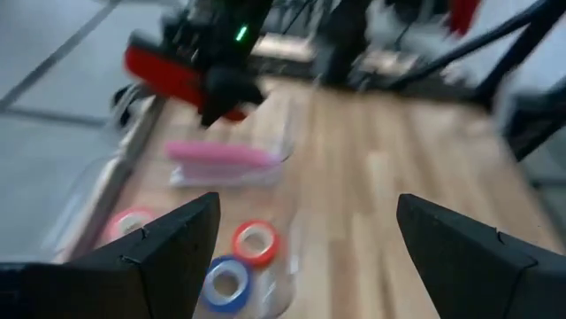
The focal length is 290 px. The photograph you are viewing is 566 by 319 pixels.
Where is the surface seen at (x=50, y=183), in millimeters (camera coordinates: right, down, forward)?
(-1132, 106, 1367)

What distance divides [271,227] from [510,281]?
37.5 centimetres

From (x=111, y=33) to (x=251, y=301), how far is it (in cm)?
266.9

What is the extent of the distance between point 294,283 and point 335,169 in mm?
214

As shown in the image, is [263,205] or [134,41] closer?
[134,41]

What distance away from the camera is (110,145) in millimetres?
409

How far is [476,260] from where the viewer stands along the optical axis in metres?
0.07

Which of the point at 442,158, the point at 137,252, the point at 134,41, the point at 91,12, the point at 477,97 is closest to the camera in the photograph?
the point at 137,252

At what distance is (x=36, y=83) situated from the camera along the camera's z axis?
72.50 inches

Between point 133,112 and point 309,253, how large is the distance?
360mm

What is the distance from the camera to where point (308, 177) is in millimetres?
498

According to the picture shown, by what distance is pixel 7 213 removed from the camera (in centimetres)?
125.2

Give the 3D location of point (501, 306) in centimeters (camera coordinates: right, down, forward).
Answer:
(4.8, 3.2, 6.3)

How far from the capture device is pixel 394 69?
0.75 meters

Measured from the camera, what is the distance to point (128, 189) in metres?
0.44

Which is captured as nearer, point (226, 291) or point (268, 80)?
point (226, 291)

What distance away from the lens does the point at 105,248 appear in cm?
6.4

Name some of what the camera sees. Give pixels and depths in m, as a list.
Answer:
- pink stapler [225,156]: 0.417 m
